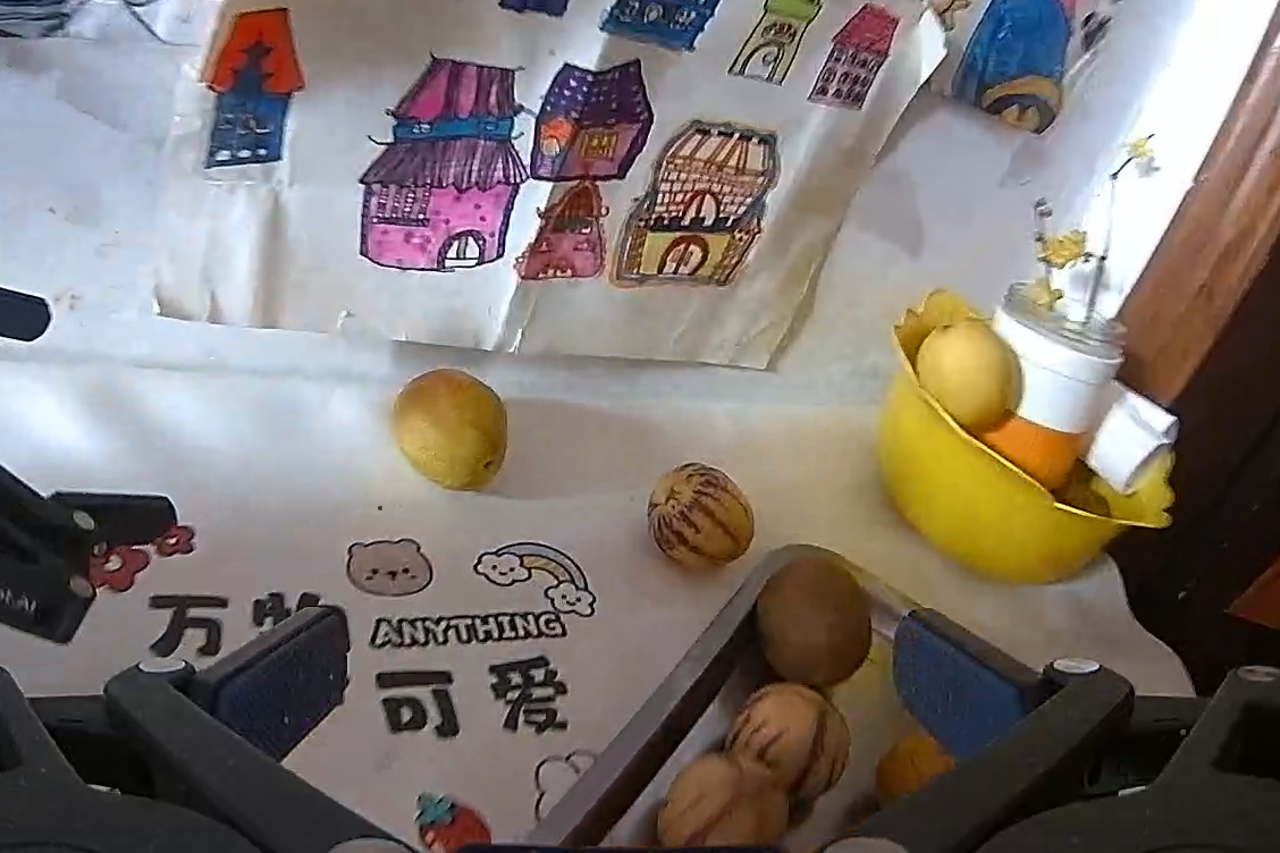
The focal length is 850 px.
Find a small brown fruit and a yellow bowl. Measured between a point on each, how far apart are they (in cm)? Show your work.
Small brown fruit: at (814, 625), depth ≈ 36.6 cm
Yellow bowl: at (971, 503), depth ≈ 44.3 cm
Gap in the image plane ≈ 11.8 cm
Depth gap = 44.3 - 36.6 = 7.7 cm
Distance = sqrt(gap in the image plane^2 + depth gap^2) = sqrt(11.8^2 + 7.7^2) = 14.1 cm
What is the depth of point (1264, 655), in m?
0.742
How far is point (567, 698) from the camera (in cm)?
34.2
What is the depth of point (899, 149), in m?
0.468
